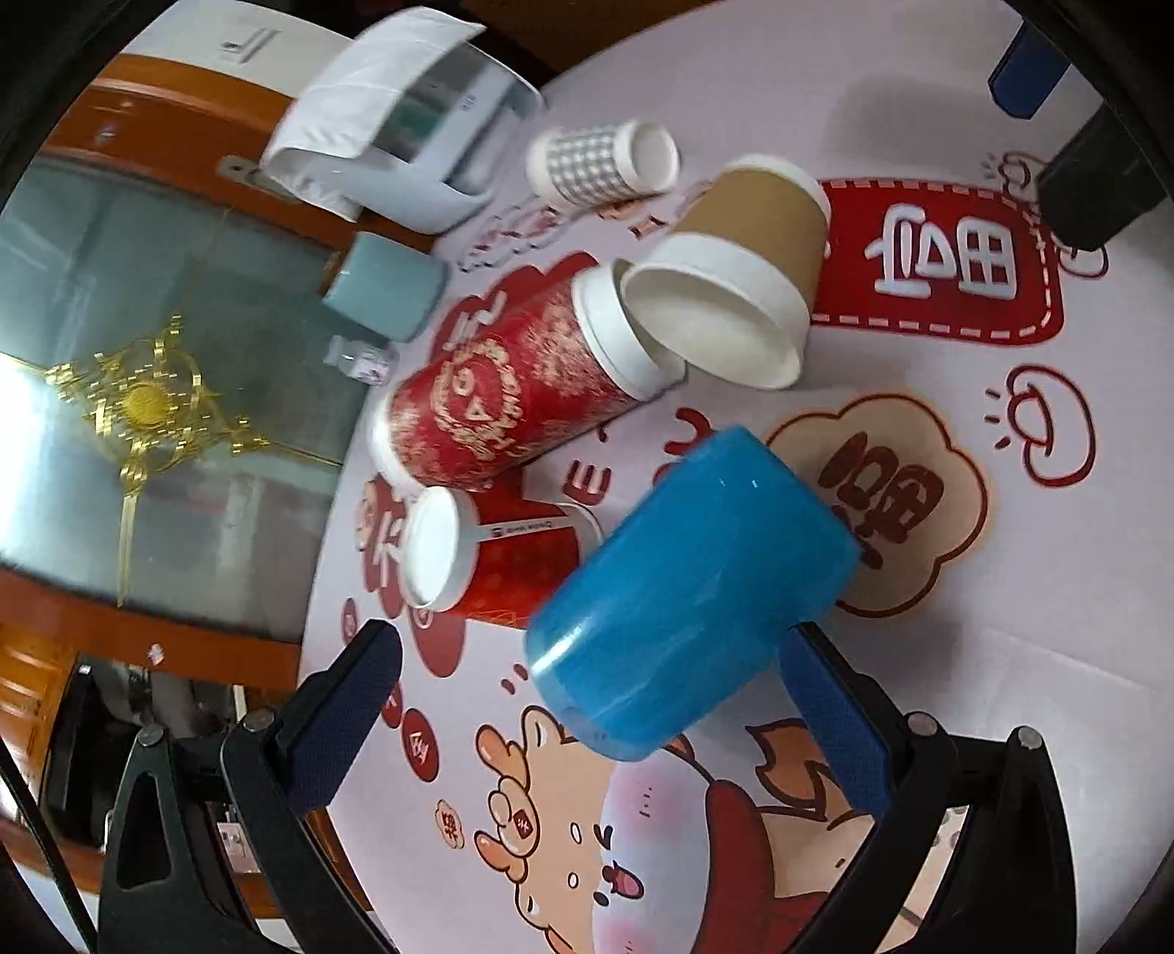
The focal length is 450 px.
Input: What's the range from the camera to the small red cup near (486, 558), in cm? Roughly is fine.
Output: 17 cm
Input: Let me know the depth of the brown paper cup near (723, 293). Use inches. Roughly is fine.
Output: 5 in
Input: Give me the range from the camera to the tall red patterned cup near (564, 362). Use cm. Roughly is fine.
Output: 18 cm
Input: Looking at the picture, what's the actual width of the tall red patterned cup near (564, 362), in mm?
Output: 66 mm
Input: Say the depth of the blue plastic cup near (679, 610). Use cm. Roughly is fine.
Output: 11 cm
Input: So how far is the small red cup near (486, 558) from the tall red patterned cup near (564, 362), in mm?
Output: 85 mm
